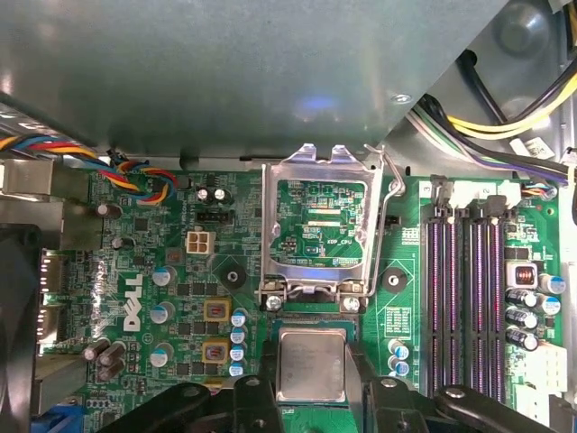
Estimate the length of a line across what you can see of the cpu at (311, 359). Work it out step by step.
True size ≈ 3.3 cm
Endpoints: (311, 328), (311, 401)
Size in pixels = 401 - 328 = 73 px
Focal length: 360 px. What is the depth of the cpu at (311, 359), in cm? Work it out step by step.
Depth = focal length × true size / size in pixels = 360 × 3.3 / 73 = 16.3 cm
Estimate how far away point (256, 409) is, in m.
0.093
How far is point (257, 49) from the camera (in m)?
0.078
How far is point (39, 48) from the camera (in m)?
0.080
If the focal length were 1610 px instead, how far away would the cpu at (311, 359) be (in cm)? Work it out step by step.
Depth = focal length × true size / size in pixels = 1610 × 3.3 / 73 = 72.8 cm
